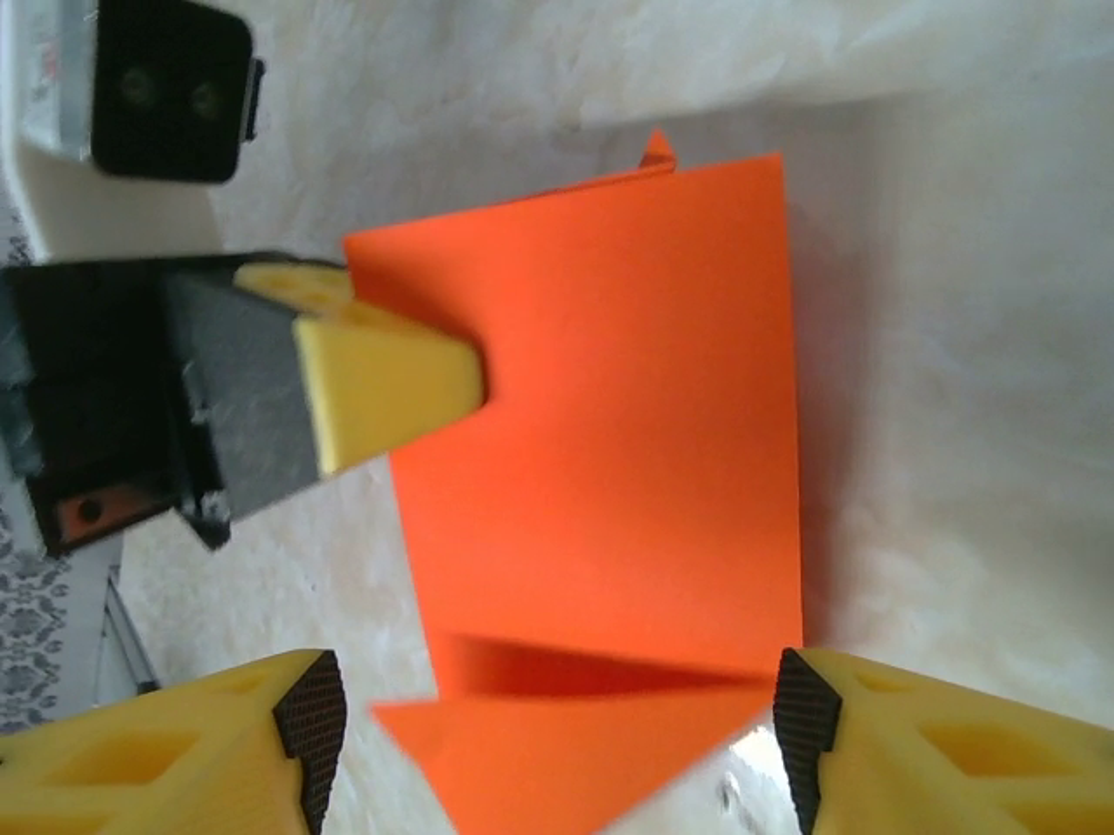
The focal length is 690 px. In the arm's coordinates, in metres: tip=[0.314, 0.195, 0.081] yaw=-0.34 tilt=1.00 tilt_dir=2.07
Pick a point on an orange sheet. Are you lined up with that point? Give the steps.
Orange sheet: at (601, 522)
Where the gripper would land, going straight down: (789, 635)
Error right in the image ~ -0.032 m
Error up in the image ~ 0.022 m
Image right, in the arm's axes = (cos(yaw), sin(yaw)) = (cos(-0.34), sin(-0.34)) = (0.943, -0.333)
Image up, in the arm's axes = (-sin(yaw), cos(yaw)) = (0.333, 0.943)
Move = error right * image right + error up * image up = -0.032 * (0.943, -0.333) + 0.022 * (0.333, 0.943) = (-0.023, 0.031) m
New position = tip + move = (0.314, 0.195) + (-0.023, 0.031) = (0.291, 0.226) m
Distance to move = sqrt((-0.023)**2 + 0.031**2) = 0.039 m
Lined up (within 0.02 m)? 0.039 >= 0.02, so no
